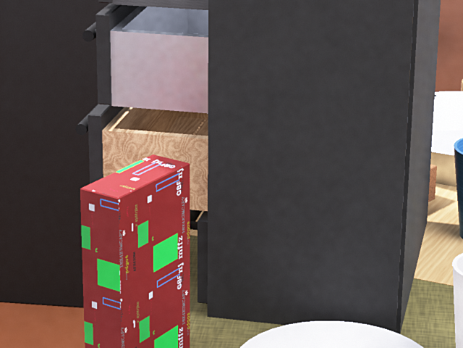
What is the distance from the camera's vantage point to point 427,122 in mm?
1368

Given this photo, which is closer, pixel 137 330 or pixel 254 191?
pixel 137 330

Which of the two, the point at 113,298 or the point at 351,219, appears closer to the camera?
the point at 113,298

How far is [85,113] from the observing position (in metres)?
2.579

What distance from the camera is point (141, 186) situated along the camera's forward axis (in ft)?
3.622

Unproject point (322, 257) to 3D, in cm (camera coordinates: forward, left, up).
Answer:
(123.9, -7.8, -7.1)

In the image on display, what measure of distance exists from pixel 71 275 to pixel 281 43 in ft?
5.188

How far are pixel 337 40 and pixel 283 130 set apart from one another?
9.1cm

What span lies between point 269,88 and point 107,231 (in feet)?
0.650

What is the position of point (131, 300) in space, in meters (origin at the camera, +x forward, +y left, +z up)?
(1.123, 0.078, -0.099)

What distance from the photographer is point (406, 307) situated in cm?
129.9

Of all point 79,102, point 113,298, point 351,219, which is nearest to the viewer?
point 113,298

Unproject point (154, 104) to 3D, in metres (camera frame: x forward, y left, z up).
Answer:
(1.237, 0.066, 0.060)

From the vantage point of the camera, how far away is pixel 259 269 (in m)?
1.256

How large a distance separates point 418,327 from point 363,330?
0.063 meters

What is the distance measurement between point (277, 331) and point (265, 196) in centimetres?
11.5

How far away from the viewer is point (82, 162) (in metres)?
2.613

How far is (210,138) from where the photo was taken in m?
1.224

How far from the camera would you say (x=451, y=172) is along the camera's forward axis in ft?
5.170

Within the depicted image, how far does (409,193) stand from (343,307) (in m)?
0.118

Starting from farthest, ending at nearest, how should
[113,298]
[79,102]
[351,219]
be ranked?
[79,102]
[351,219]
[113,298]

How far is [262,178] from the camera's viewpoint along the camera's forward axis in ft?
4.024
